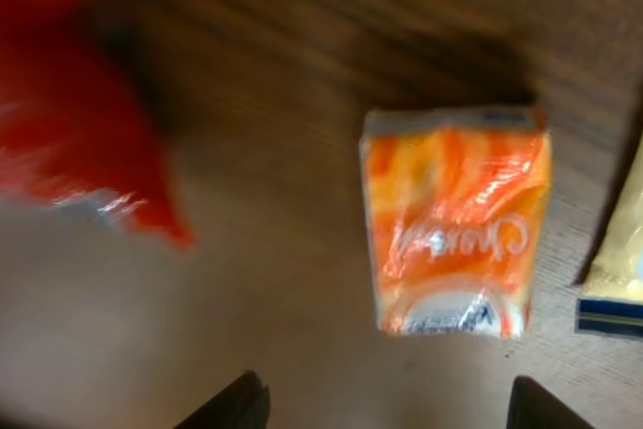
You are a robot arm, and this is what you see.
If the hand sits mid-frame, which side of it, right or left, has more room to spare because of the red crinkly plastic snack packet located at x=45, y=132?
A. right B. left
A.
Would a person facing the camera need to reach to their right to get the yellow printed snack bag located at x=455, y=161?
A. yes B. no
B.
